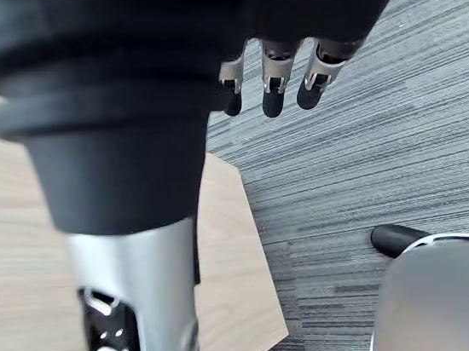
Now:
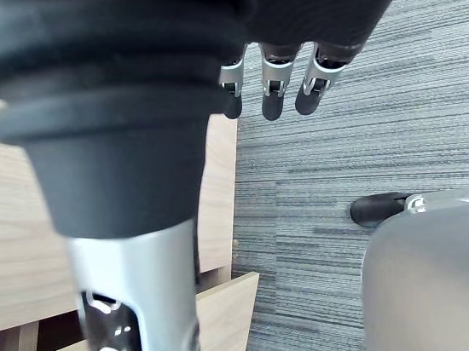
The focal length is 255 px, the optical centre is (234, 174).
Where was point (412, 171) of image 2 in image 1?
[419, 216]
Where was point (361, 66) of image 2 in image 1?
[346, 123]
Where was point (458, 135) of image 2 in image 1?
[456, 173]
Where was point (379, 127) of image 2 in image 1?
[376, 176]
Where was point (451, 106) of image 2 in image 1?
[442, 147]
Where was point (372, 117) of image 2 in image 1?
[367, 168]
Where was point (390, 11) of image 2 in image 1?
[361, 71]
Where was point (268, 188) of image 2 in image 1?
[281, 249]
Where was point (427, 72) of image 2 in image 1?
[410, 119]
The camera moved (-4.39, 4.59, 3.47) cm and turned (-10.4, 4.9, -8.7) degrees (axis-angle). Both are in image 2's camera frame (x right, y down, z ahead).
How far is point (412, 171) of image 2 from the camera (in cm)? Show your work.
Same point in image 1: (419, 216)
Lens distortion: small
Without the rotation = (419, 216) rotated by (10.4, -4.9, 8.7) degrees = (380, 192)
Parallax in x = 380 - 412 = -32 px
Pixels from centre = 380 - 234 = 146 px
Depth = (focal length * move right - pixels from centre * move ahead) / parallax = (255 * (-4.39) - 146 * 3.47) / (-32) = (-1119.45 - 506.62) / (-32) = -1626.07 / (-32) = 50.8 cm
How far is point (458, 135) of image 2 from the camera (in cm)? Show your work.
Same point in image 1: (456, 173)
Lens distortion: small
Without the rotation = (456, 173) rotated by (10.4, -4.9, 8.7) degrees = (422, 158)
Parallax in x = 422 - 458 = -36 px
Pixels from centre = 422 - 234 = 188 px
Depth = (focal length * move right - pixels from centre * move ahead) / parallax = (255 * (-4.39) - 188 * 3.47) / (-36) = (-1119.45 - 652.36) / (-36) = -1771.81 / (-36) = 49.2 cm
